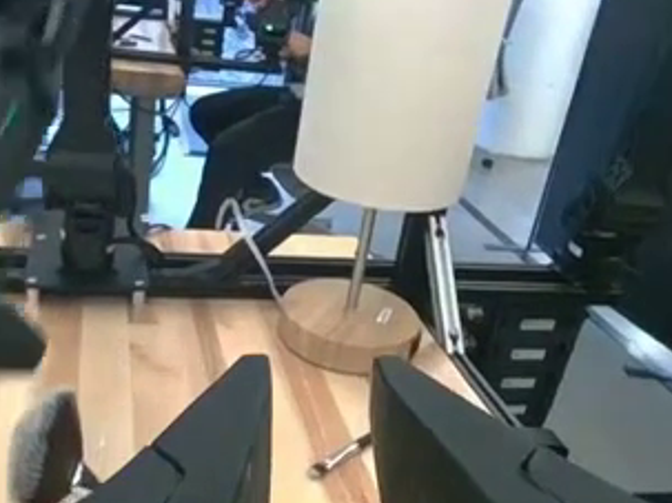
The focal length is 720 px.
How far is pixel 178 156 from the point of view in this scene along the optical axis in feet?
10.91

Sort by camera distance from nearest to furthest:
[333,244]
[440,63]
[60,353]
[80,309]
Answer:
[440,63] → [60,353] → [80,309] → [333,244]

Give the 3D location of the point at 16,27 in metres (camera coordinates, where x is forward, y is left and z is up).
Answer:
(0.356, 0.164, 0.115)

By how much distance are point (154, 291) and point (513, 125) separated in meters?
3.82

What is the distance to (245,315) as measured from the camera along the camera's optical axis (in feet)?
2.52

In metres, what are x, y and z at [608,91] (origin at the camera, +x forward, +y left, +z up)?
(2.927, -1.049, 0.620)

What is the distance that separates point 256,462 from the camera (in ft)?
0.25

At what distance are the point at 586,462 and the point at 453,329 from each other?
152.9 centimetres

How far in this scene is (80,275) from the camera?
74.0cm

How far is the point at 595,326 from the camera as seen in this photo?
295.9 cm

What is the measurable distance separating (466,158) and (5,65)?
418 mm

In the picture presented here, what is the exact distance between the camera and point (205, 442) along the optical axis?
74 millimetres

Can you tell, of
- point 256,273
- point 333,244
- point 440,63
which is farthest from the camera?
point 333,244

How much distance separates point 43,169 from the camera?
676 mm

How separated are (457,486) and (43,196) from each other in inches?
27.52

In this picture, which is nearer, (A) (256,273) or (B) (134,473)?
(B) (134,473)

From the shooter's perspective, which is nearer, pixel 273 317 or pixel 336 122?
pixel 336 122

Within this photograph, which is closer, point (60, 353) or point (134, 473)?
point (134, 473)

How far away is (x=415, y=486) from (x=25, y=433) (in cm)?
31.4

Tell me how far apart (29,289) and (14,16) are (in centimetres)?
42.2

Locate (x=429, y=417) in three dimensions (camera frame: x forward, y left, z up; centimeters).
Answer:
(8.4, -1.0, -1.9)

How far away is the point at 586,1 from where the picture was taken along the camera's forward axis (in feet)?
12.32

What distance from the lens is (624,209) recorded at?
34.81 inches
